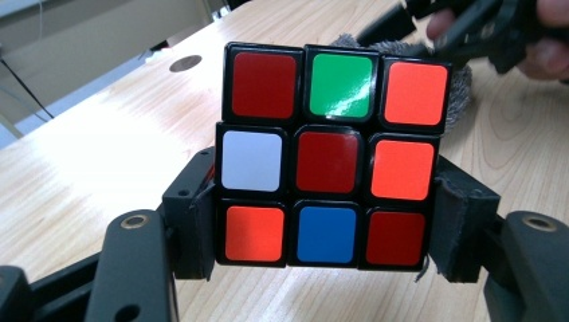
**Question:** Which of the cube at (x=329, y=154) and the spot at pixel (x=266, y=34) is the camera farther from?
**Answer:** The spot at pixel (x=266, y=34).

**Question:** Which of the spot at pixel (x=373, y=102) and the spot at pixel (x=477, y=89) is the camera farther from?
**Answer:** The spot at pixel (x=477, y=89).

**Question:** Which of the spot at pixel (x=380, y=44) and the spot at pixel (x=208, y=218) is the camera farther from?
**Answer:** The spot at pixel (x=380, y=44).

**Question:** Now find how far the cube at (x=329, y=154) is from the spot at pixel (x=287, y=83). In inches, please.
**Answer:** Approximately 0.9 inches.

